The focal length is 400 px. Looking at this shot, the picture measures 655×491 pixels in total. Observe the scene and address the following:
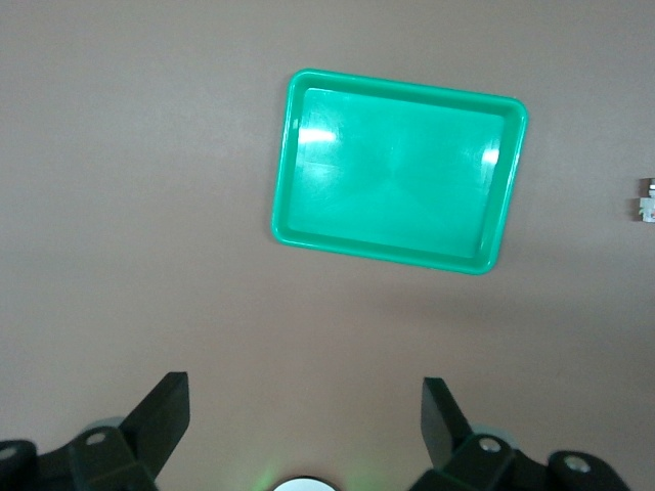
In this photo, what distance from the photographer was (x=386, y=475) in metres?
0.676

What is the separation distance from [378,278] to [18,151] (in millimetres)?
594

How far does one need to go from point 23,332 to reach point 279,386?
1.467ft

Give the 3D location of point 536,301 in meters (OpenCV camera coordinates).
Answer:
(0.319, 0.080, 0.611)

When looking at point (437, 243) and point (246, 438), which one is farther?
point (246, 438)

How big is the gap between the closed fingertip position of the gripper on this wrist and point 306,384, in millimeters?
518

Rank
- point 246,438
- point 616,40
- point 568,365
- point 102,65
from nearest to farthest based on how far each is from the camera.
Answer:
point 616,40
point 102,65
point 568,365
point 246,438

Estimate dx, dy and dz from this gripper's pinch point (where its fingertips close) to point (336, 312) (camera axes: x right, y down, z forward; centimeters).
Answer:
(1.9, 3.7, 46.8)

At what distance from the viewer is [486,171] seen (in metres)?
0.582

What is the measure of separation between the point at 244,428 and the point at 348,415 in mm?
181

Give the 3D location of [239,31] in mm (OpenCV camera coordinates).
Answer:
(-130, -314, 566)

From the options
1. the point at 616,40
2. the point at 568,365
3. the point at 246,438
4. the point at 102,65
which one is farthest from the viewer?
the point at 246,438

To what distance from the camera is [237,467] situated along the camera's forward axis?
69.1 cm

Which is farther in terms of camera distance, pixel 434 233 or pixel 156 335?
pixel 156 335

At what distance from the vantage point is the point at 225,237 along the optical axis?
62.1 cm

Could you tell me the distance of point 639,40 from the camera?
53.9cm

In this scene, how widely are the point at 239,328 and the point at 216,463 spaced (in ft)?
0.846

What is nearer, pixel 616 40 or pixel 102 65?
pixel 616 40

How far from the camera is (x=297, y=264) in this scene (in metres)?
0.622

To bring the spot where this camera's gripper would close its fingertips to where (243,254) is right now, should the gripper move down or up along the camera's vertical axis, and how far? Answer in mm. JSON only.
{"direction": "up", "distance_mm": 55}

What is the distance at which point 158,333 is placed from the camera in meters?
0.656

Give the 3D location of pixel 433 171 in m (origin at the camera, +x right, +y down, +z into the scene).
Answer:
(0.152, -0.116, 0.587)

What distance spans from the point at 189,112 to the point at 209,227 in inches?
6.89

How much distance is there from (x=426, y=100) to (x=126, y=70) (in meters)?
0.443

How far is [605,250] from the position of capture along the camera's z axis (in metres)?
0.592

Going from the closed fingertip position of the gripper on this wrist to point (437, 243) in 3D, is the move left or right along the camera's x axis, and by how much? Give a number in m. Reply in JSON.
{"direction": "right", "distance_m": 0.173}

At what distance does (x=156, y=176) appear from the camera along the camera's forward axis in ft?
1.999
